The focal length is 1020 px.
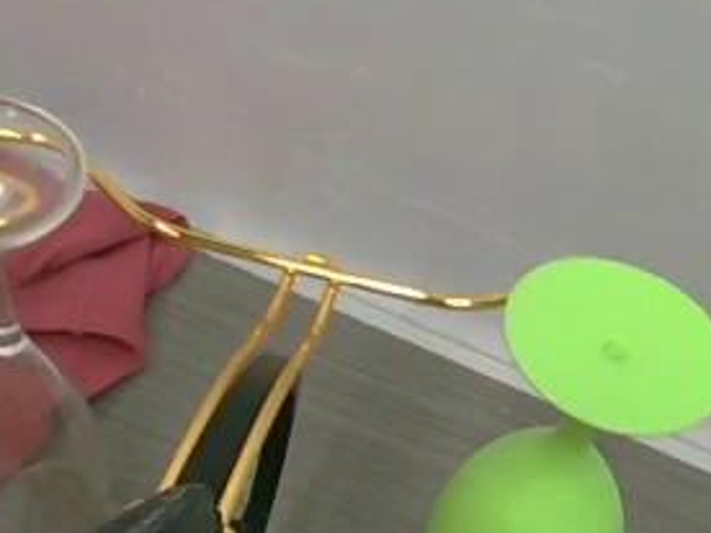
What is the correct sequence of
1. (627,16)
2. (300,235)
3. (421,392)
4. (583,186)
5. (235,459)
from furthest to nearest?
(300,235), (421,392), (583,186), (627,16), (235,459)

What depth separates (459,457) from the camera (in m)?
0.588

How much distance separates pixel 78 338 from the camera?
58.9 centimetres

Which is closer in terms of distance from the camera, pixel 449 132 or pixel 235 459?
pixel 235 459

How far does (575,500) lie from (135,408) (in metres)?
0.306

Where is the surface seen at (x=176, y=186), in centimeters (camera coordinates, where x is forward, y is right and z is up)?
(68.2, -11.2, 4.9)

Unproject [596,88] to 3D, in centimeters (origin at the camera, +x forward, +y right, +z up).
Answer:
(50.7, 12.1, 8.9)

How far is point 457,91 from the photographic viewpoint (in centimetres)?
54.3

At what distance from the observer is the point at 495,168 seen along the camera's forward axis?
56.4 centimetres

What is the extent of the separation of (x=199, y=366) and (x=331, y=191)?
13.1 centimetres

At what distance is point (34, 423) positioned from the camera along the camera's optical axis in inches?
15.97

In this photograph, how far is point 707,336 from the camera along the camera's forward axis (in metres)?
0.322

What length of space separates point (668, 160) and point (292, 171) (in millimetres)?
229

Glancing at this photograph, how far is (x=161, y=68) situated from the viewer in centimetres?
62.2

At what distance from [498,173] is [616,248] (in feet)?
0.258

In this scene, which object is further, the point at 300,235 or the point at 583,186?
the point at 300,235

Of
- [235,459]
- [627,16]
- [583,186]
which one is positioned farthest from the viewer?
[583,186]

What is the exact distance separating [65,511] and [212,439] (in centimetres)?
22.8

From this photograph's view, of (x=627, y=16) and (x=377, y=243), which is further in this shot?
(x=377, y=243)

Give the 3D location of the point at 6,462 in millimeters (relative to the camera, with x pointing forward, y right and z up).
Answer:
(412, -136, -78)

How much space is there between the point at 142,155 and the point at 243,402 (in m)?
0.440

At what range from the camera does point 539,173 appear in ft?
1.818

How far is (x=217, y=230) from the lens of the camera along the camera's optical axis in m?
0.690
